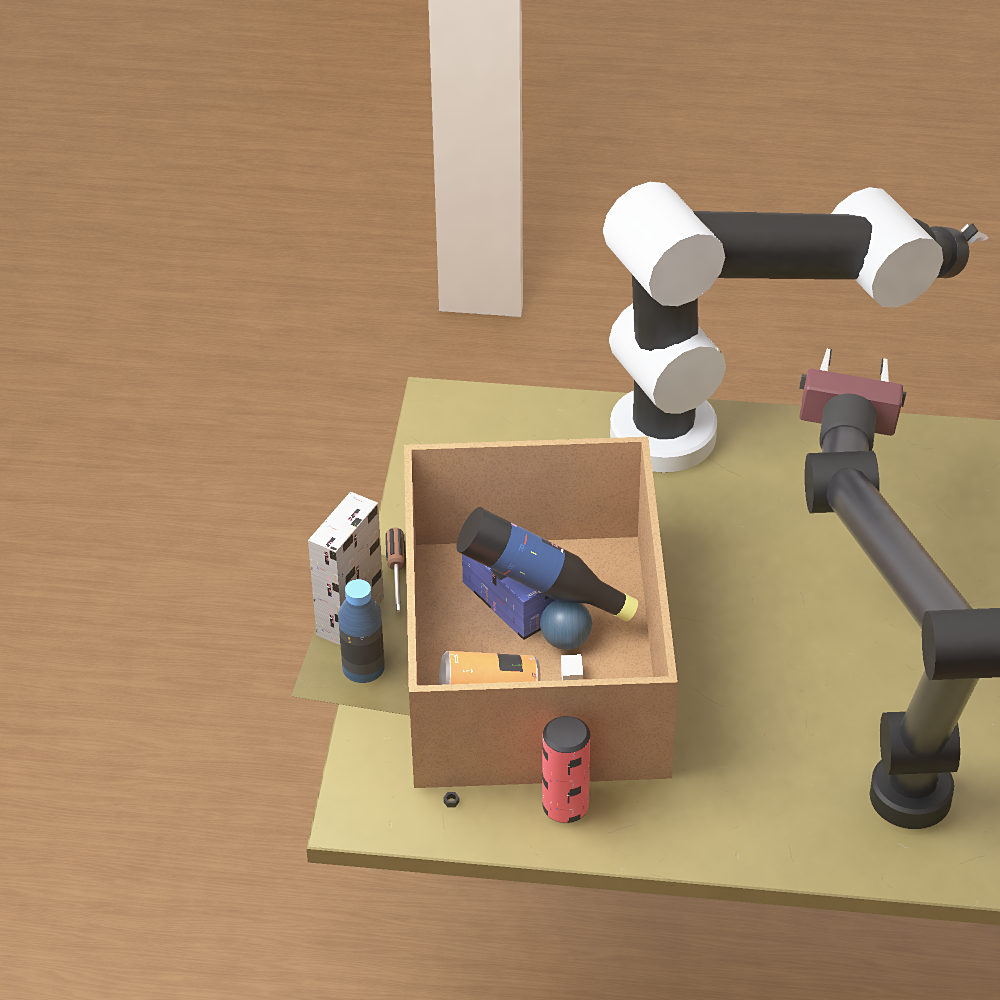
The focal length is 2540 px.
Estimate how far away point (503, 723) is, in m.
2.878
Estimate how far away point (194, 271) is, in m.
4.783
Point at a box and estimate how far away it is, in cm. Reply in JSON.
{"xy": [344, 559], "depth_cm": 302.0}
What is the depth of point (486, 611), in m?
3.146
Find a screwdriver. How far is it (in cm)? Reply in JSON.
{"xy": [395, 557], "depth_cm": 318.5}
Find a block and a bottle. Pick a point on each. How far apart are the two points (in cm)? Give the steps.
Block: pixel (571, 667), depth ≈ 305.0 cm
Bottle: pixel (538, 564), depth ≈ 301.3 cm
Difference across the image ≈ 13.1 cm
Depth difference = 305.0 − 301.3 = 3.7 cm
Distance = √(difference across the image² + depth difference²) = √(13.1² + 3.7²) = 13.6 cm
